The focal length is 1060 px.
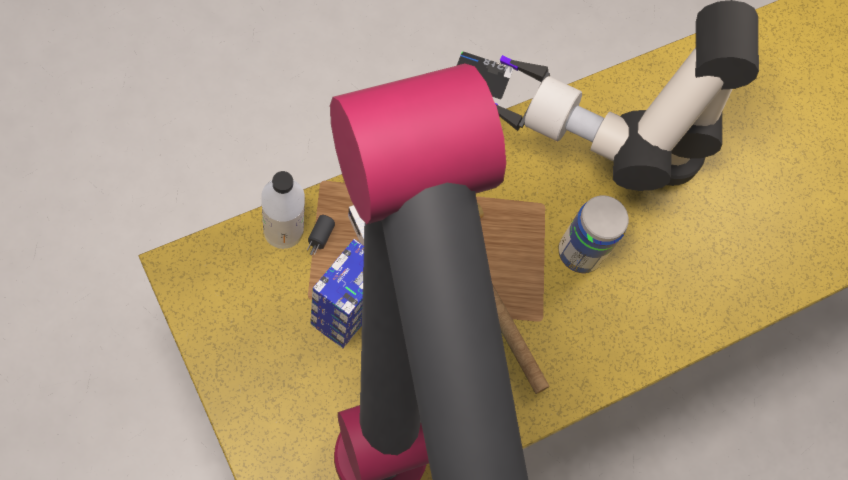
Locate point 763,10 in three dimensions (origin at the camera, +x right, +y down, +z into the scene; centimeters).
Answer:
(62.5, -42.2, 195.1)

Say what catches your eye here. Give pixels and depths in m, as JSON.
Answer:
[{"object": "bottle", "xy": [283, 211], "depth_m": 1.543}, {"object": "box", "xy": [340, 297], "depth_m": 1.468}]

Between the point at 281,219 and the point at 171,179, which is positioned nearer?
the point at 281,219

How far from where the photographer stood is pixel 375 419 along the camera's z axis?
1.28 meters

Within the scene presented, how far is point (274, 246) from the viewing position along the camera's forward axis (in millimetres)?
1668

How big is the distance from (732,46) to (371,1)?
1.33 meters

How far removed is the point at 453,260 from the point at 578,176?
0.99 meters

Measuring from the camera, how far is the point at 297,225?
1.61 metres

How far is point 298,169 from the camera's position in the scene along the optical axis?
2424mm

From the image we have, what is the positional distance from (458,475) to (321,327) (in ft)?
2.56

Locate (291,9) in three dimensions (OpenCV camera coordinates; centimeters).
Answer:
(-32.2, -56.1, 257.9)

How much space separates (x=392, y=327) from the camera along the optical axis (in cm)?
104.9

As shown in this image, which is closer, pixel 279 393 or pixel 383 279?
pixel 383 279

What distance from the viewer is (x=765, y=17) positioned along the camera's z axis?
1946 millimetres

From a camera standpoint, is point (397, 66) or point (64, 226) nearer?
point (64, 226)

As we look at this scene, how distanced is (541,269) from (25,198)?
123.4cm

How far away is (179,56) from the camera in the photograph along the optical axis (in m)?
2.50

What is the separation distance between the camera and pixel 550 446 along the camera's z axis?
225.5cm
